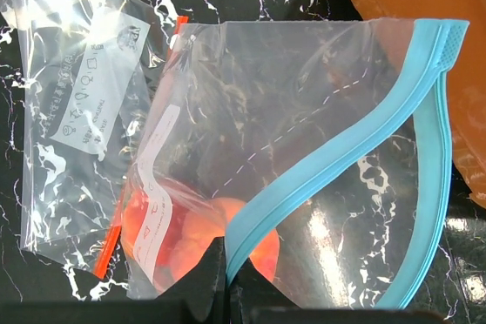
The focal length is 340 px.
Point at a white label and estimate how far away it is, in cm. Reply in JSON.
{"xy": [117, 36], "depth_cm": 32.2}
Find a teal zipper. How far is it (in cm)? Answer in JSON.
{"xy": [436, 40], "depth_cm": 10.3}
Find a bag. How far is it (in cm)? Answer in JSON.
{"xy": [295, 142], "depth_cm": 31.0}
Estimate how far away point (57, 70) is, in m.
0.330
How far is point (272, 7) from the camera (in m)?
0.322
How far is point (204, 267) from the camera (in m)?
0.110
